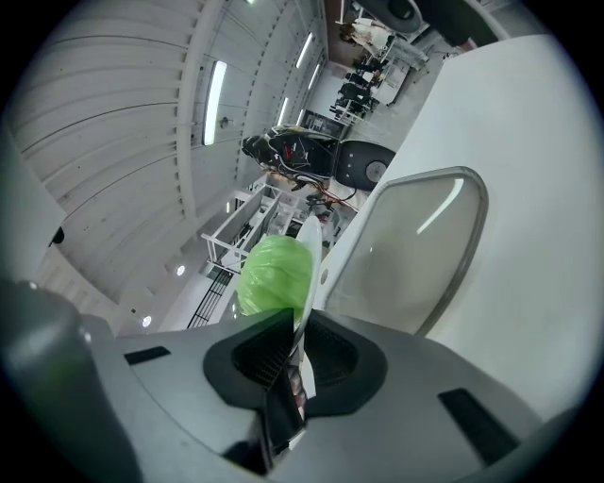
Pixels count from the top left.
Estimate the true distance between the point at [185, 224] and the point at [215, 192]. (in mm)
approx 1162 mm
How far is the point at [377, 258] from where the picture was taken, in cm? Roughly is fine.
The camera is 25 cm from the point at [377, 258].
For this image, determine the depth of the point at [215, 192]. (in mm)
It's roughly 3110 mm from the lens.
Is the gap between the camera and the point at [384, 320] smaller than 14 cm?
No
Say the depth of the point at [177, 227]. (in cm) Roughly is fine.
Depth: 220 cm.
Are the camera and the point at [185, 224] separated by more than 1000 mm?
Yes
